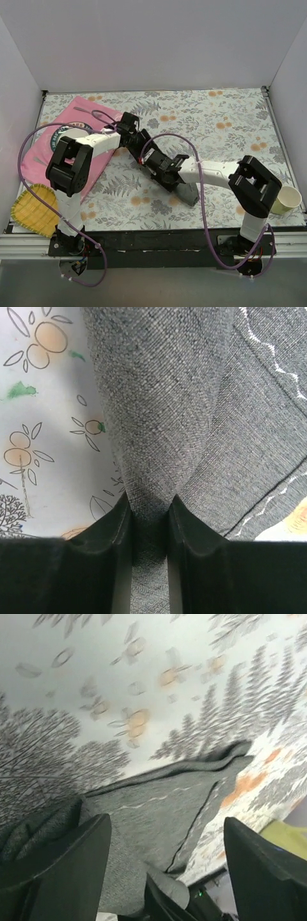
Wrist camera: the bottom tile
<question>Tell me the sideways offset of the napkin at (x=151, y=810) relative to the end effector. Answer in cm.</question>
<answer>My estimate is 1.1 centimetres left.</answer>
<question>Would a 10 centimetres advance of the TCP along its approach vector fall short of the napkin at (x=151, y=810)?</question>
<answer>no</answer>
